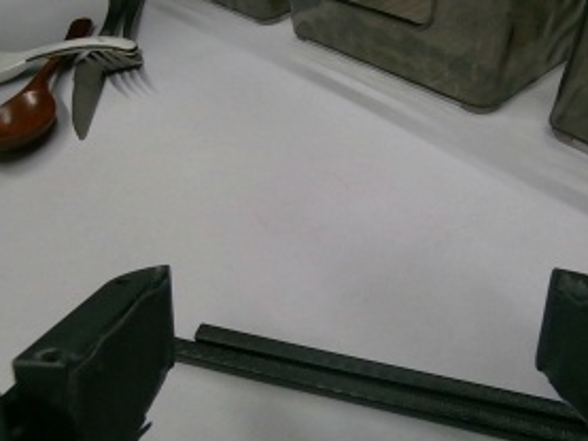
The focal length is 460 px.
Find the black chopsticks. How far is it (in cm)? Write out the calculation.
Pixel: (391, 382)
Edge pixels: (392, 410), (402, 367)
Size in the image = sqrt((402 - 392)**2 + (410 - 367)**2) = 44 px
Actual size ~ 1.3 cm
Distance from the camera = focal length * actual size / size in the image = 460 * 1.3 / 44 = 13.6 cm
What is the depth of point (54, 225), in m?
0.20
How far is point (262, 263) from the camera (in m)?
0.17
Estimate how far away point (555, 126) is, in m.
0.19
